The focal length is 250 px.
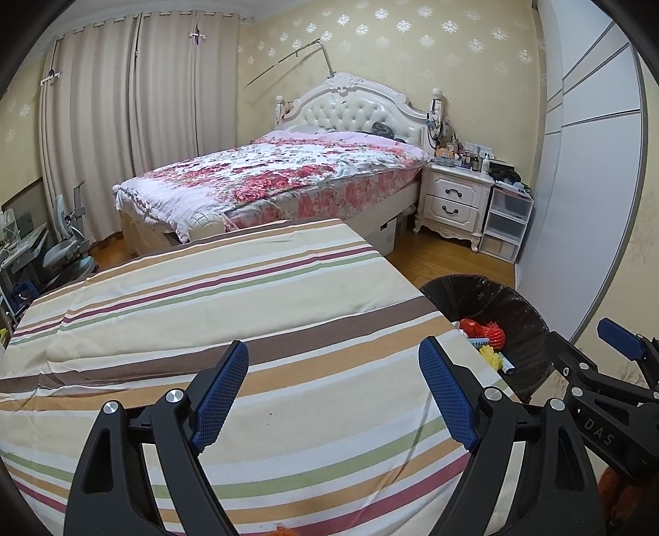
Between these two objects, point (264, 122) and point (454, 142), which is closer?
point (454, 142)

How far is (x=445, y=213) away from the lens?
168.9 centimetres

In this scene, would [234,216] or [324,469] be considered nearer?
[324,469]

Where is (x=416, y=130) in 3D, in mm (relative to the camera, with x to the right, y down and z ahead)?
(717, -1258, 1820)

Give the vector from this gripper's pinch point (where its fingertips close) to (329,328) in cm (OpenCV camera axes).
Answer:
(-0.3, 1.8, 12.4)

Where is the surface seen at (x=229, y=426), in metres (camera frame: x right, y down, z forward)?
(-0.083, 0.119, 0.164)

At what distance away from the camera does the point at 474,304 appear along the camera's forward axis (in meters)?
0.457

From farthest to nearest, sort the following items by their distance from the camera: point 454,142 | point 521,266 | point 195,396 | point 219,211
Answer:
1. point 454,142
2. point 521,266
3. point 219,211
4. point 195,396

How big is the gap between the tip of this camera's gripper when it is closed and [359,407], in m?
0.090

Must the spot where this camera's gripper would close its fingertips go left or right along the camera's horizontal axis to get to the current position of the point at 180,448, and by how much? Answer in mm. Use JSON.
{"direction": "left", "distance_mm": 41}

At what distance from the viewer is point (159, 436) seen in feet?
0.158

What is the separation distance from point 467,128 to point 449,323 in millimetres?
2117

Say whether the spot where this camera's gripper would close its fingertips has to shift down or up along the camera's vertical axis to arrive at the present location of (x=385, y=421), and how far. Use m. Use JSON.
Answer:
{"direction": "down", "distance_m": 0.078}

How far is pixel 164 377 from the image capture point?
0.192 meters

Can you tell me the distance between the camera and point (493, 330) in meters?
0.409

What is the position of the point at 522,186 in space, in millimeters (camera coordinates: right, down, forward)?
(1333, -634, 1329)

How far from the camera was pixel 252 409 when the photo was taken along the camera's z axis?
0.587 feet

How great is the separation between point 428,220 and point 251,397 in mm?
1882

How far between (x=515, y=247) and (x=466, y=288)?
1533 mm

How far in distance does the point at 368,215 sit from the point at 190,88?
104.34 inches

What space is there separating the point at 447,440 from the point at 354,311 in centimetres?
16.5

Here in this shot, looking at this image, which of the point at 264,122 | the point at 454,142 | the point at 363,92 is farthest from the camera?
the point at 264,122

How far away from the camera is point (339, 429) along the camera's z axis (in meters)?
0.168

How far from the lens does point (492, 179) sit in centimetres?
144.3

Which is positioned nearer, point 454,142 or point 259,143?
point 454,142

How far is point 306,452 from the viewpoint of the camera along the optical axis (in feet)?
0.496

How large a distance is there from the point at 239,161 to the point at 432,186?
1.315m
